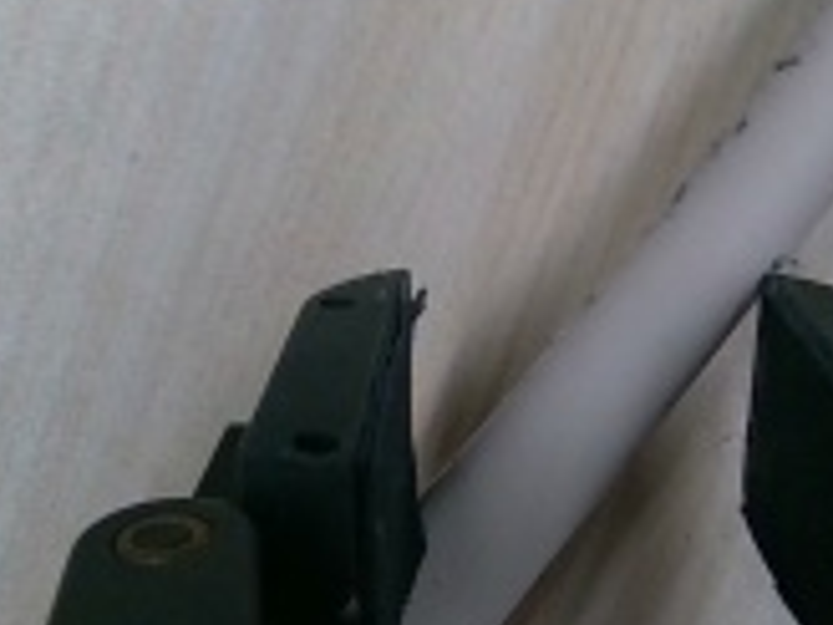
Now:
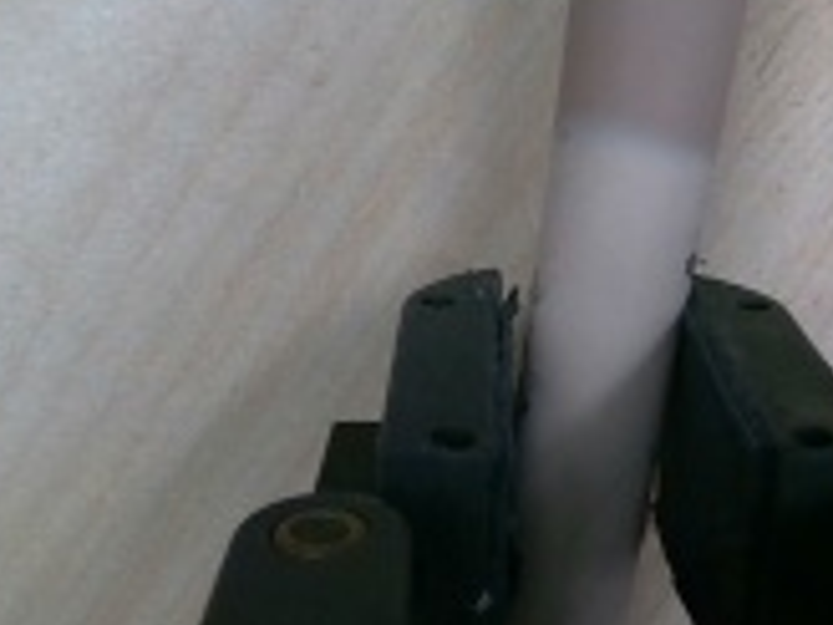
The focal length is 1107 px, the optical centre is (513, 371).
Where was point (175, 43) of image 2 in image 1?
out of view
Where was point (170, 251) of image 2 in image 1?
[40, 47]
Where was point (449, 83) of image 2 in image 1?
out of view
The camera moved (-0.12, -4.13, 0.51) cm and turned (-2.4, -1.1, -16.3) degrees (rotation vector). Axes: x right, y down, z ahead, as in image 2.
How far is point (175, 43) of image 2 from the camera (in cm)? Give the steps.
Match in image 1: out of view, so can't triangulate
Depth ≈ 11.5 cm
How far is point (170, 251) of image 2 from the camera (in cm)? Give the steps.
Match in image 1: (40, 47)
Lens distortion: small
Without the rotation = (40, 47) rotated by (2.4, 1.1, 16.3) degrees = (175, -119)
Disparity in y = -119 - 251 = -370 px
Pixels from centre = -119 - 371 = -490 px
Depth = (focal length × move down - pixels from centre × move ahead) / disparity = (1107 × (-4.13) - (-490) × 0.51) / (-370) = (-4571.91 - (-249.9)) / (-370) = -4322.01 / (-370) = 11.7 cm
